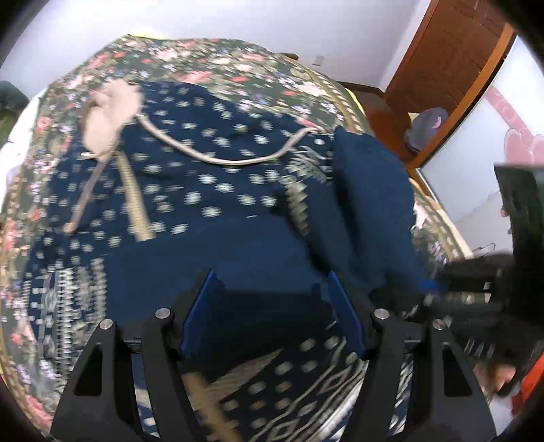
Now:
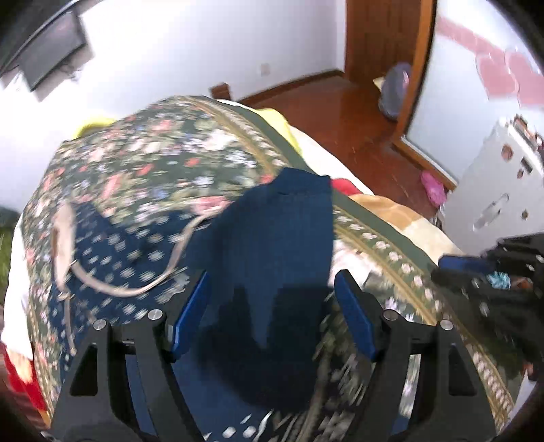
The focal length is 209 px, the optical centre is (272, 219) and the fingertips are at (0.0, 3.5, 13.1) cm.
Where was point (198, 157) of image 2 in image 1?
[294, 92]
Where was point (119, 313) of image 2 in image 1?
[190, 180]
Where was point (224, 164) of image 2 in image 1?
[318, 106]
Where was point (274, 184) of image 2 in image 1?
[361, 137]
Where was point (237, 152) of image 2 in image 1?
[329, 104]
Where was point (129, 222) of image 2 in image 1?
[235, 103]
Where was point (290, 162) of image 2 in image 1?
[366, 131]
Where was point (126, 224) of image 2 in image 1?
[233, 103]
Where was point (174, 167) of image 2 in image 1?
[271, 89]
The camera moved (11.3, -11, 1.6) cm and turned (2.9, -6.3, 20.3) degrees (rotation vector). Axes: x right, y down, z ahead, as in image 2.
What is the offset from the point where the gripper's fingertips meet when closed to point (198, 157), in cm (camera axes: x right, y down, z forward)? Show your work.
In image 1: (294, 92)
Lens distortion: significant, but it mostly cancels in the depth
Without the rotation = (294, 92) rotated by (-2.9, 6.3, -20.3) degrees = (273, 102)
Disparity in x = 273 - 198 = 75 px
Pixels from centre = 273 - 272 = 1 px
Depth = (focal length · move right - pixels from centre · move ahead) / disparity = (209 · 11.3 - 1 · 1.6) / 75 = (2361.7 - 1.6) / 75 = 2360.1 / 75 = 31.5 cm
Right of the camera ≈ -12.1 cm
Down from the camera ≈ -10.1 cm
Offset = (right, down, depth) - fingertips = (-12.1, -10.1, 31.5) - (0.0, 3.5, 13.1) = (-12.1, -13.6, 18.4) cm
Would the fingertips close on that exact spot? no
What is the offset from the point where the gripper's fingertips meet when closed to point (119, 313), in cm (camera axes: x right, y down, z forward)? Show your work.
In image 1: (190, 180)
Lens distortion: too large to triangulate
Depth by eye ≈ 17.6 cm
Right of the camera ≈ -17.8 cm
Down from the camera ≈ 11.0 cm
Offset = (right, down, depth) - fingertips = (-17.8, 11.0, 17.6) - (0.0, 3.5, 13.1) = (-17.8, 7.5, 4.5) cm
Would the fingertips close on that exact spot? no
